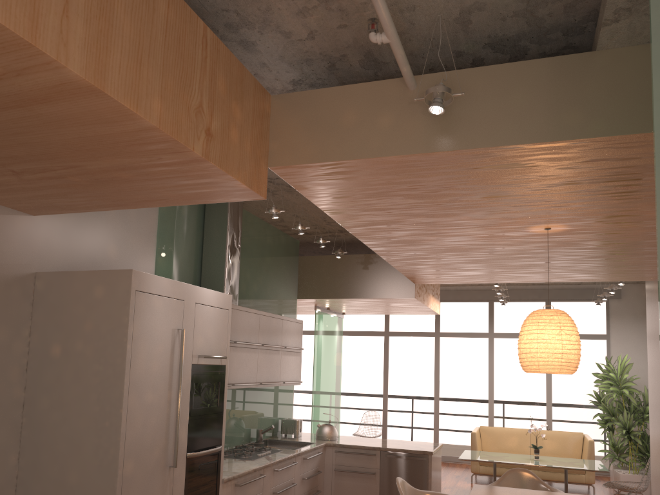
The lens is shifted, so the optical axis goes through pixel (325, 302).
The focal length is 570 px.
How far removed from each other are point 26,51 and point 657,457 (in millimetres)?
6609

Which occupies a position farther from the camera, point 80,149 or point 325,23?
point 325,23

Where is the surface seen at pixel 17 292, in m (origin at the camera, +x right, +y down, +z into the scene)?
(-1.84, -0.06, 3.39)

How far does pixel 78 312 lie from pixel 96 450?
2.67 feet

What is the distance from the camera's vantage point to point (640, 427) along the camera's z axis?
914 cm

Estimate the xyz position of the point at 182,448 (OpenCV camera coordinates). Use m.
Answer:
(-0.94, 0.96, 3.75)

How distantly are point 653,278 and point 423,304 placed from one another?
8.89ft

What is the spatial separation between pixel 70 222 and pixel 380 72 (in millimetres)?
2230

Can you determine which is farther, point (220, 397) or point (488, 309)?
point (488, 309)

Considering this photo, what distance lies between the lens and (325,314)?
28.4 ft

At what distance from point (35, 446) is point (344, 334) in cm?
874

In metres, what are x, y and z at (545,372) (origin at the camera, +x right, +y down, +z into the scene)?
(1.48, 0.47, 3.84)

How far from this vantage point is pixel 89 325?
131 inches

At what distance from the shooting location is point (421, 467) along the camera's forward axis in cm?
602

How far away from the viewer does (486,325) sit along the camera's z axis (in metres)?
10.9

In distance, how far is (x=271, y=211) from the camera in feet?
15.0

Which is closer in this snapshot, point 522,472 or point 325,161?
point 325,161

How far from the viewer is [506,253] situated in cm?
499

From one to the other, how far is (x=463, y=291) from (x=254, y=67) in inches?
338

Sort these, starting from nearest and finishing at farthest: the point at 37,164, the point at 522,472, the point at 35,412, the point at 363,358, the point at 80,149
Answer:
the point at 80,149 → the point at 37,164 → the point at 35,412 → the point at 522,472 → the point at 363,358

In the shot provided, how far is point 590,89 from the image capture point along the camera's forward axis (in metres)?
2.51

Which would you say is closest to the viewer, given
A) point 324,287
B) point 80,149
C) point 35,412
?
point 80,149

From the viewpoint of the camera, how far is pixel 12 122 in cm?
211
